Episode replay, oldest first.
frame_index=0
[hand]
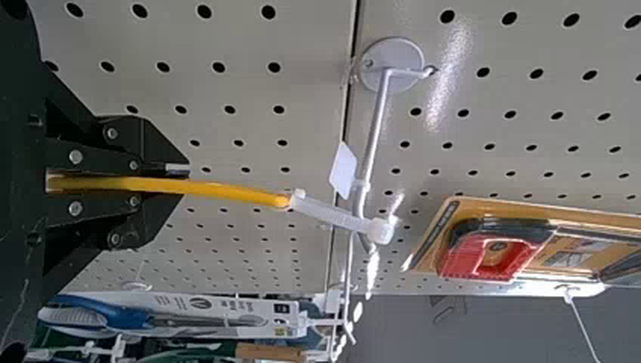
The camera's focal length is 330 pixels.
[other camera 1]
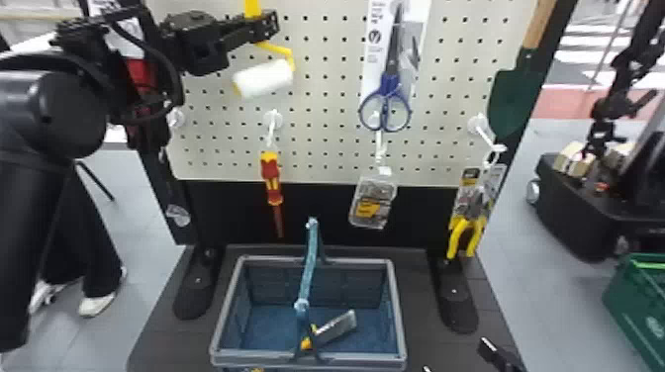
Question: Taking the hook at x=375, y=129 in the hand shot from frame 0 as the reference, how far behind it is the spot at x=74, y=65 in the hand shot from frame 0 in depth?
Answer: 2.5 cm

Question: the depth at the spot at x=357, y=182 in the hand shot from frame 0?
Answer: 12.9 cm

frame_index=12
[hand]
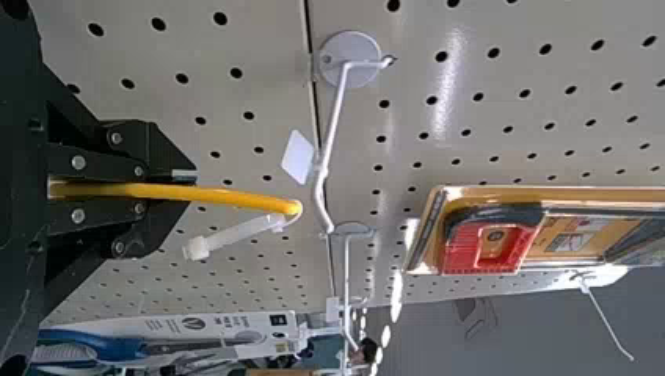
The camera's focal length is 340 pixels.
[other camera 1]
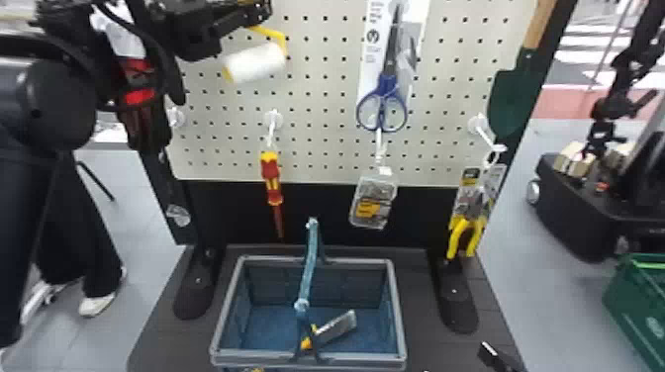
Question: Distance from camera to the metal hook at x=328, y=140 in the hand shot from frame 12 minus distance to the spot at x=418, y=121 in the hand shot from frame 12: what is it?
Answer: -7.6 cm

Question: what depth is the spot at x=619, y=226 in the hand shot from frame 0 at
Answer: 25.6 cm

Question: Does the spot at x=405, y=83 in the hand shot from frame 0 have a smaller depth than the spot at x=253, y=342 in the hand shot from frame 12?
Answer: yes

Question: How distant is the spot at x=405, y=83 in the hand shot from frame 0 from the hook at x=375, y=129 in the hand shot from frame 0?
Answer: 5.1 cm

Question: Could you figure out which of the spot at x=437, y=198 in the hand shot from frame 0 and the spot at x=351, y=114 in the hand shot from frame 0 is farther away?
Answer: the spot at x=437, y=198 in the hand shot from frame 0

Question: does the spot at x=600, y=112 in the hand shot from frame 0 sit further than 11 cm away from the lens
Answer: yes

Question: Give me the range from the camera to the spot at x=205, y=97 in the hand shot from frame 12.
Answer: 19.3 cm

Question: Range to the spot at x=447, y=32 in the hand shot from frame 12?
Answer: 17.5 cm

